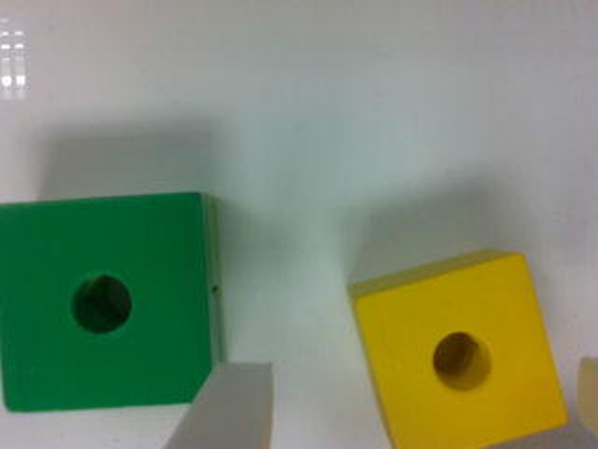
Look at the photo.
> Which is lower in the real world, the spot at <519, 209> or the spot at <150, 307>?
The spot at <519, 209> is lower.
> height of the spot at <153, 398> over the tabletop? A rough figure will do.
Its height is 29mm.
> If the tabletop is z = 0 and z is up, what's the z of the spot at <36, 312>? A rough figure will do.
It's 29mm up.
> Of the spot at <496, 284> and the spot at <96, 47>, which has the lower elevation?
It's the spot at <96, 47>.
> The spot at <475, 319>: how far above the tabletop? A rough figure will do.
Its height is 29mm.
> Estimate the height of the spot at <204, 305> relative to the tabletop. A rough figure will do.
It's 29mm up.
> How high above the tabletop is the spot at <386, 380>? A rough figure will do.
Its height is 29mm.
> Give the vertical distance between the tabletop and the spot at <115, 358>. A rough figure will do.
It's 29mm up.
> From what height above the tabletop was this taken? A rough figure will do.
It's 193mm up.
